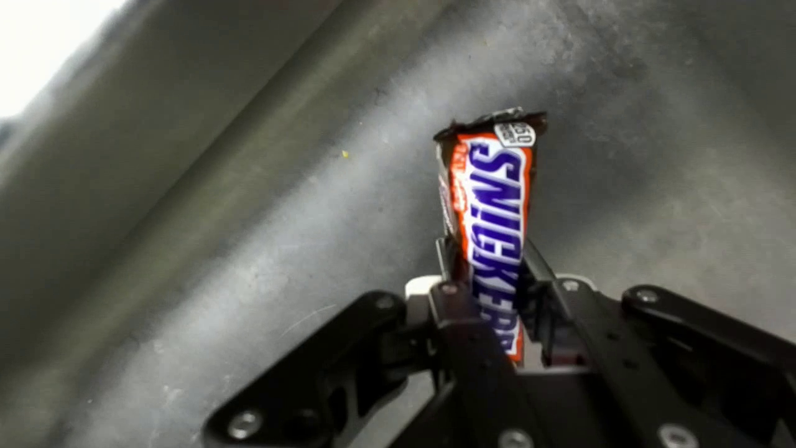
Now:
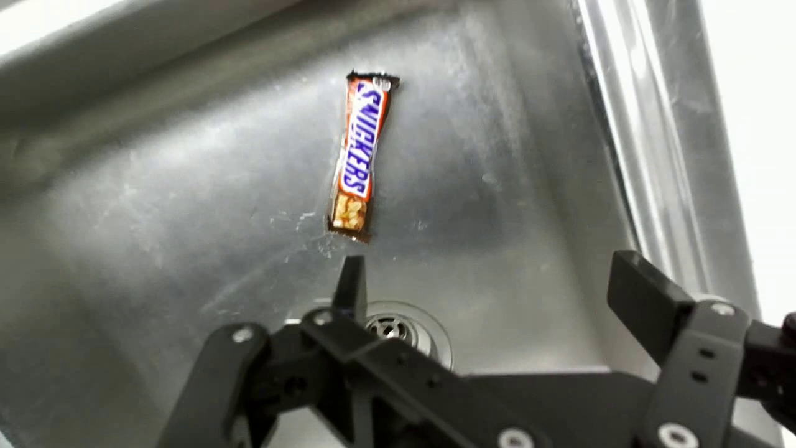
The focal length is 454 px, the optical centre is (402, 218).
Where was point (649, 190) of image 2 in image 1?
out of view
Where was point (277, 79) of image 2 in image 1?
[308, 168]
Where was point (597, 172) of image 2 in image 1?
out of view
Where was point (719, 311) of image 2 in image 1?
on the gripper
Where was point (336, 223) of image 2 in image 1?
hidden
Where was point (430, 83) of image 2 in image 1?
[526, 85]
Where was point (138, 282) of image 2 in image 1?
out of view
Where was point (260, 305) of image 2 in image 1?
out of view
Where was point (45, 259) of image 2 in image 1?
out of view
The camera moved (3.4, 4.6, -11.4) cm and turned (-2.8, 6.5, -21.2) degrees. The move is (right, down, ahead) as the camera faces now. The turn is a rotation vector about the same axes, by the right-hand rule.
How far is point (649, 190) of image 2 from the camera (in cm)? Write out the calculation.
In image 1: out of view, so can't triangulate
Depth by eye ~ 22.6 cm
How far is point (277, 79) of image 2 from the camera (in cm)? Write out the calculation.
In image 1: (308, 168)
Lens distortion: small
Without the rotation = (308, 168) rotated by (2.8, -6.5, 21.2) degrees = (283, 103)
Disparity in y = 103 - 79 = 24 px
Pixels from centre = 103 - 218 = -115 px
Depth = (focal length * move down - pixels from centre * move ahead) / disparity = (454 * 4.6 - (-115) * (-11.4)) / 24 = (2088.4 - 1311) / 24 = 777.4 / 24 = 32.4 cm
